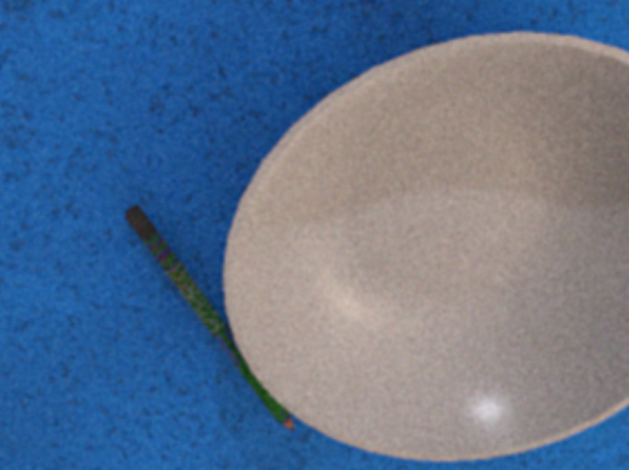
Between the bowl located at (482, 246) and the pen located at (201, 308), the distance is 11.5 centimeters.
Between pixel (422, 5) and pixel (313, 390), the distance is 15.2 centimeters.
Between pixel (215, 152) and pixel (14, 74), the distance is 8.1 centimeters.
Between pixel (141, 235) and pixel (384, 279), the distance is 10.1 centimeters.
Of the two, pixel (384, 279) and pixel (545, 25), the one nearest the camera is pixel (545, 25).
